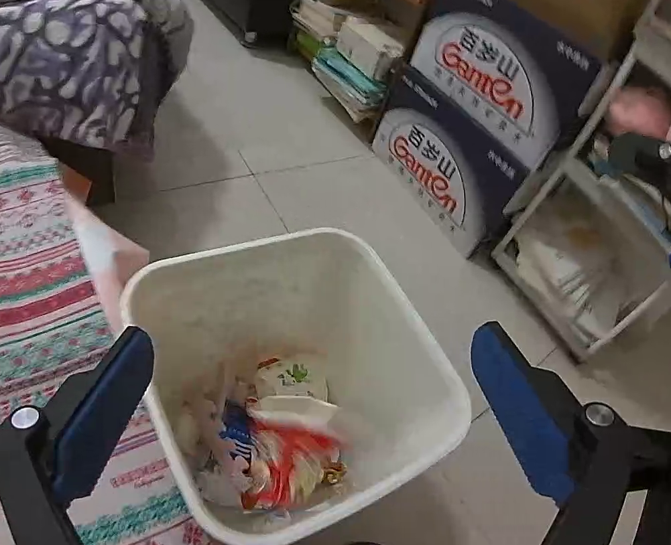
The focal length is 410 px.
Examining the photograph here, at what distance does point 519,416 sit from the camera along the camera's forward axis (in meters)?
0.085

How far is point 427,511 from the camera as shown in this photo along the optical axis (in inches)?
19.66

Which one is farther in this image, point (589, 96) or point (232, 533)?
point (589, 96)

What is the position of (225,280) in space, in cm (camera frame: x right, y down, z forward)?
(-9.4, 0.8, 34.7)

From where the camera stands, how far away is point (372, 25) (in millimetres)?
925

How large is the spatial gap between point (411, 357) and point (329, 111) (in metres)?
0.841

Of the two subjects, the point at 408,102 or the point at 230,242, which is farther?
the point at 408,102

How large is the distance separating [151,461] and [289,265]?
0.215m

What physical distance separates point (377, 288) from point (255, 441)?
0.230 meters

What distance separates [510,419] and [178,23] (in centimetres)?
69.2

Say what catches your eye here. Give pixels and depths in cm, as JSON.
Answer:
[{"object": "white bin", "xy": [407, 310], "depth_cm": 34.9}]

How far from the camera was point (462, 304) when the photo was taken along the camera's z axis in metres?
0.751

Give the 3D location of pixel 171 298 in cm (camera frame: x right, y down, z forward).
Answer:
(-13.3, 2.4, 31.9)

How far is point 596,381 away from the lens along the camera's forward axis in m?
0.725

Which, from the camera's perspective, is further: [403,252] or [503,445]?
[403,252]

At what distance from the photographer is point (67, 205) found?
305mm

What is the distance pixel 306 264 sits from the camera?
0.387m

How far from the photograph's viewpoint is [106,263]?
0.287 m
